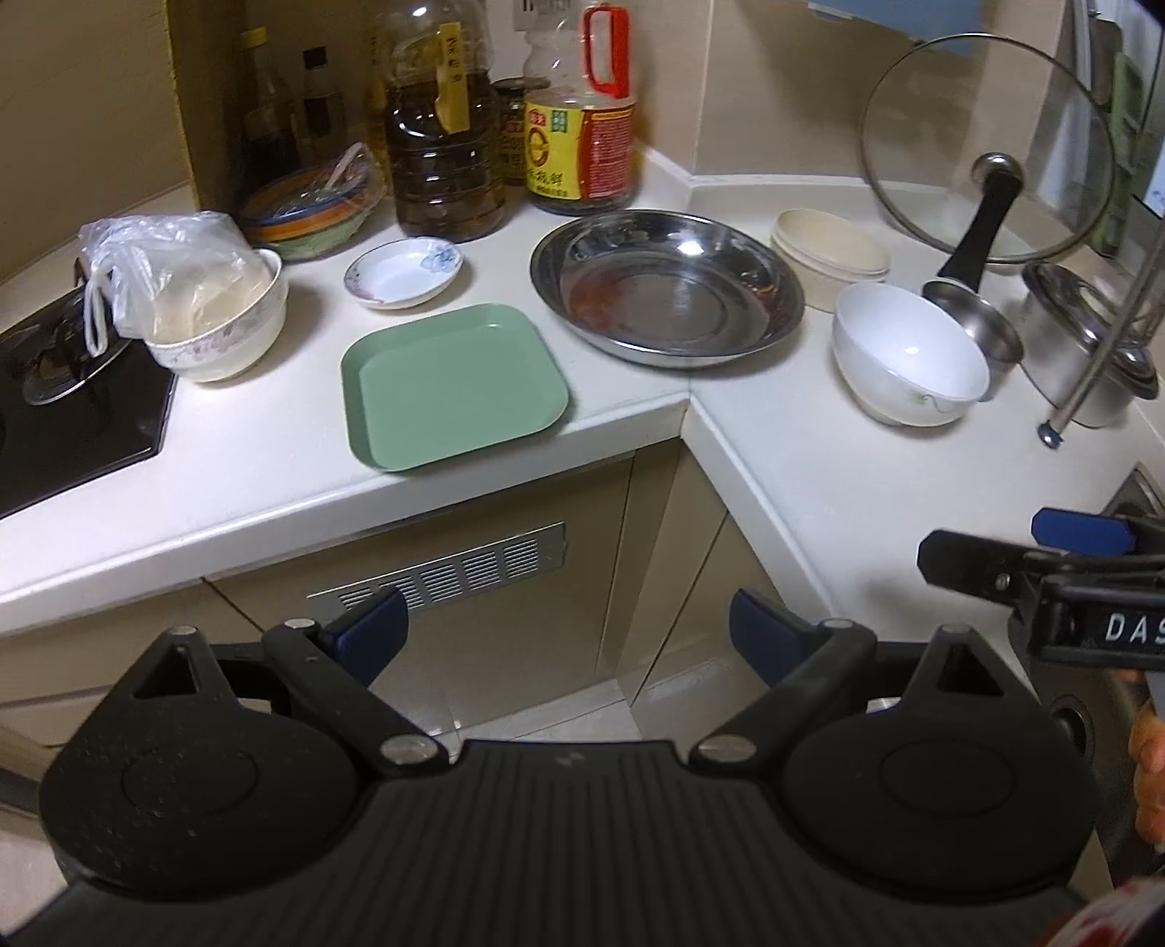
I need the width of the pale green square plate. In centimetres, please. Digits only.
14.7
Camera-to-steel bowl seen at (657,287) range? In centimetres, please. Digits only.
44.4
